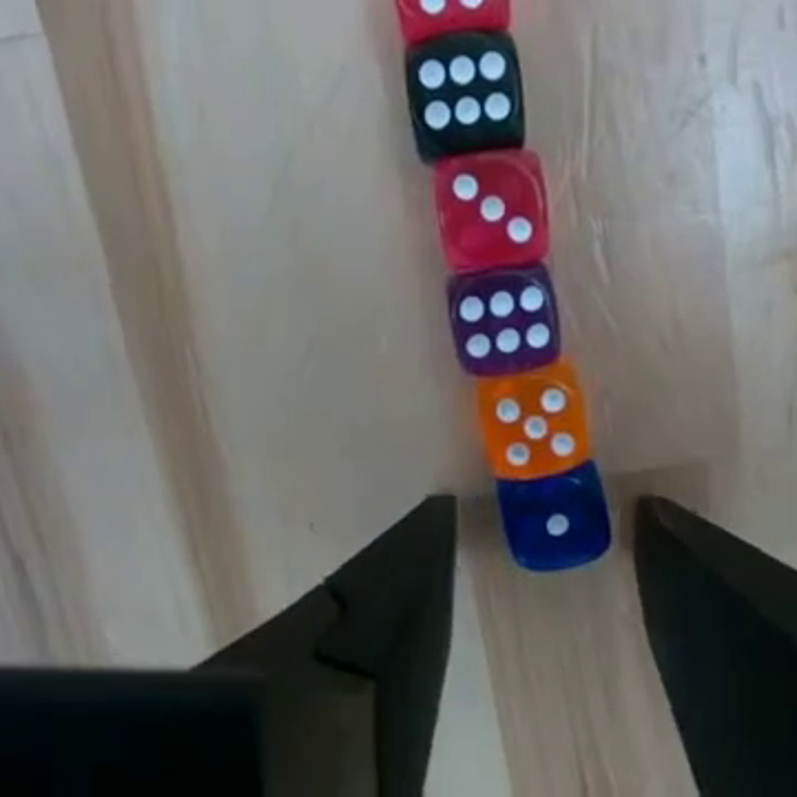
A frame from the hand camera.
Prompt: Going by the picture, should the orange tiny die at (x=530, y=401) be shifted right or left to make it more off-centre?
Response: right

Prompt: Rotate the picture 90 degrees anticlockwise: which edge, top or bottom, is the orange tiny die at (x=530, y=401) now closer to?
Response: top

